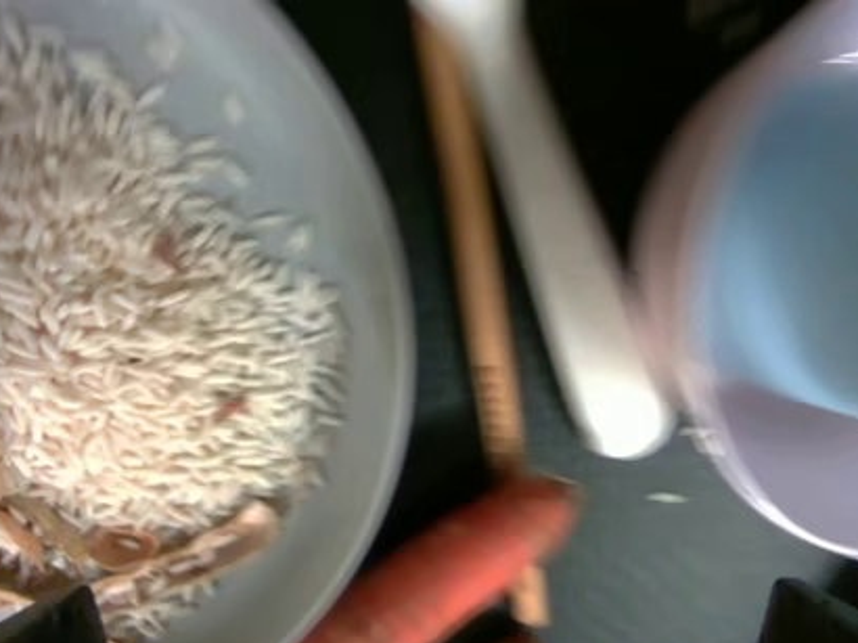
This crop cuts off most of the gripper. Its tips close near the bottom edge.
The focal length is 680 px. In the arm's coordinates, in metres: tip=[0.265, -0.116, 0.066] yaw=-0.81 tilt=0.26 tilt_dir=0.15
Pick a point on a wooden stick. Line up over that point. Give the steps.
Wooden stick: pixel (482, 290)
Where the gripper would land: (391, 455)
Offset right in the picture: about 0.020 m
Offset up in the picture: about 0.039 m
Picture right, in the arm's axes = (cos(yaw), sin(yaw)) = (cos(-0.81), sin(-0.81)) = (0.689, -0.724)
Picture up, in the arm's axes = (-sin(yaw), cos(yaw)) = (0.724, 0.689)
Move = offset right * picture right + offset up * picture up = 0.020 * (0.689, -0.724) + 0.039 * (0.724, 0.689) = (0.042, 0.012) m
Target = tip + move = (0.265, -0.116) + (0.042, 0.012) = (0.307, -0.104) m
Length of the move = sqrt(0.042^2 + 0.012^2) = 0.044 m
Lined up to begin with (within 0.02 m)? 0.044 >= 0.02, so no
